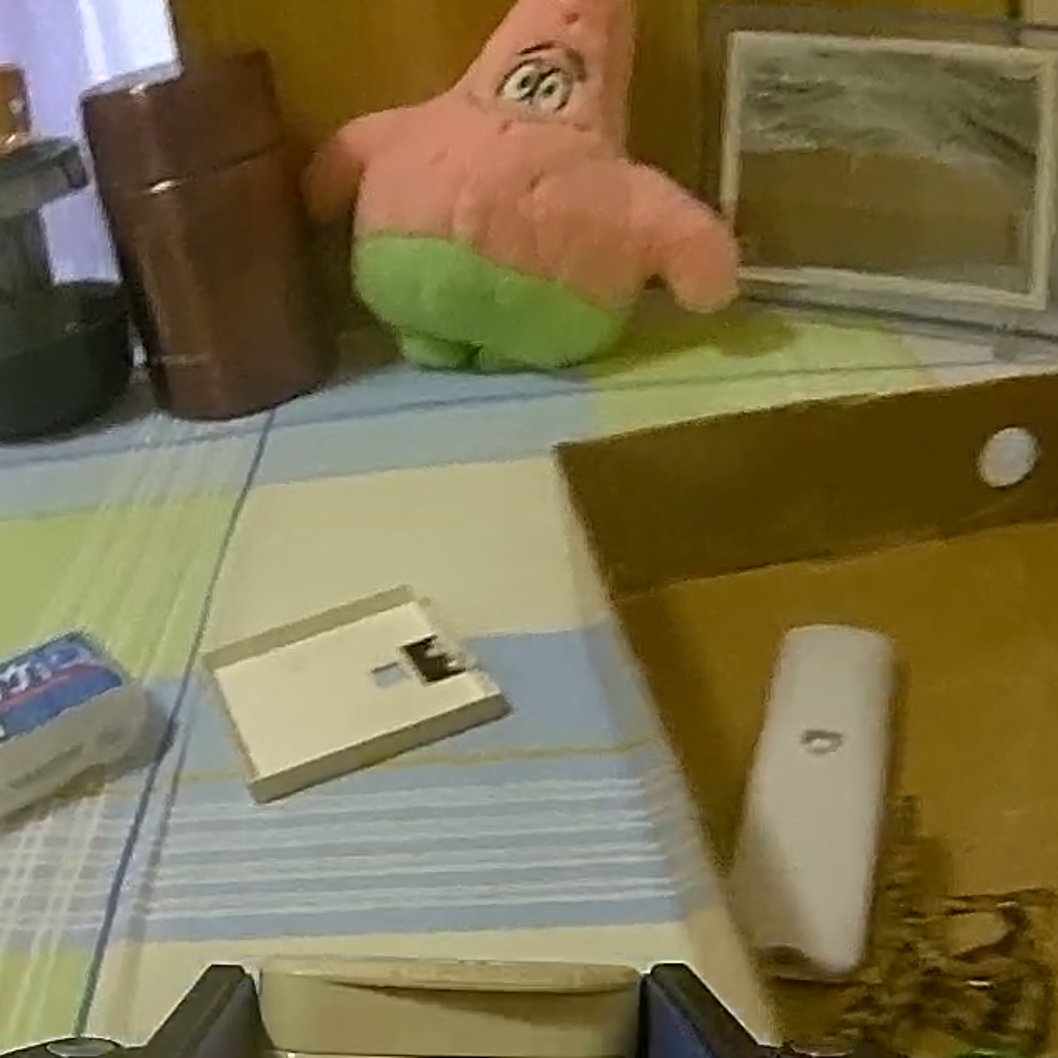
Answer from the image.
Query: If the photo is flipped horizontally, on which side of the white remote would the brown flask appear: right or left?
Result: right
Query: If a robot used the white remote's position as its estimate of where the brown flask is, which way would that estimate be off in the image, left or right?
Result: right
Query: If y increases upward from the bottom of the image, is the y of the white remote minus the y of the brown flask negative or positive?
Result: negative
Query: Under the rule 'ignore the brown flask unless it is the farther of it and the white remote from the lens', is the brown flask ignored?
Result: no
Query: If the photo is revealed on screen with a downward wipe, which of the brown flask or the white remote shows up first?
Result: the brown flask
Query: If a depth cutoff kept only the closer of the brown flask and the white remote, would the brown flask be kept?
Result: no
